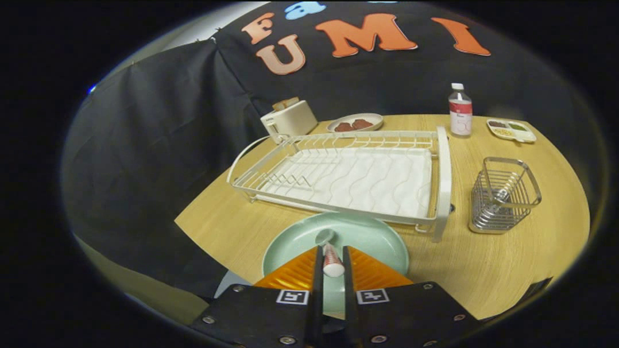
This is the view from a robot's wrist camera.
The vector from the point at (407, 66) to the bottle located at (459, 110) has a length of 39 centimeters.
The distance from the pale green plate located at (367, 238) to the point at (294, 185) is 24 centimeters.
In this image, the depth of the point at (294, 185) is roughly 44 centimeters.
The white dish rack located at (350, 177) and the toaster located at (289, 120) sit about 37 centimeters from each other.
